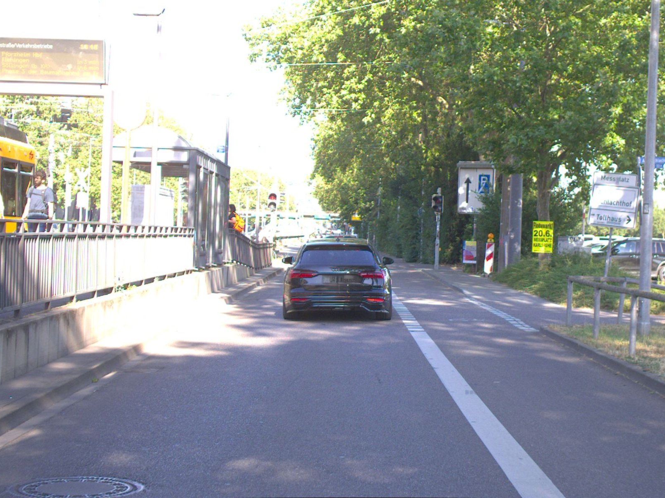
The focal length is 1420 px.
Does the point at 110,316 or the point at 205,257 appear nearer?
the point at 110,316

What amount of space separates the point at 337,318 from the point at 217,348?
21.4 feet

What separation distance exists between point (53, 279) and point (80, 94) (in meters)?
5.32

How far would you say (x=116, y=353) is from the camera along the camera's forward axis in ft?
52.3

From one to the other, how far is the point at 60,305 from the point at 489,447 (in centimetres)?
662

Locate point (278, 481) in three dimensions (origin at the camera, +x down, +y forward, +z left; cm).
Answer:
(139, 855, 32)

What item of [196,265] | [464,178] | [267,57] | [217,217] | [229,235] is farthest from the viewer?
[464,178]

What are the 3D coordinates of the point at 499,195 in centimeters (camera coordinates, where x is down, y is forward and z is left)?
(-204, 5428, -639)

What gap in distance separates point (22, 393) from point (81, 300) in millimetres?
4650

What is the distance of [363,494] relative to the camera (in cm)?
818

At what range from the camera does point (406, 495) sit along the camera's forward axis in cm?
819

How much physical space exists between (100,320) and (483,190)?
129 ft

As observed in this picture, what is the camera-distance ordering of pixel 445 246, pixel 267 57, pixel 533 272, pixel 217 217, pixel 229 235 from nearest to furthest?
1. pixel 217 217
2. pixel 229 235
3. pixel 533 272
4. pixel 267 57
5. pixel 445 246

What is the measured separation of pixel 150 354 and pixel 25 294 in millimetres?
3911

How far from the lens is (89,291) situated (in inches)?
661

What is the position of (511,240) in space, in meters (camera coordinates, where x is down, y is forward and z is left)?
(-0.30, 53.69, -6.75)

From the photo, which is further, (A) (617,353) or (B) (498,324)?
(B) (498,324)

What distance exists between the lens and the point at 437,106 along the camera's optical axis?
61.7 meters

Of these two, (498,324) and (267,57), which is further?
(267,57)

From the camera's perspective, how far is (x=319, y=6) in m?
55.7

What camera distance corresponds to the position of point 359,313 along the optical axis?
84.3 ft

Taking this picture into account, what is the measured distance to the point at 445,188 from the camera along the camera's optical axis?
2722 inches

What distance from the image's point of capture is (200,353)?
57.0 feet
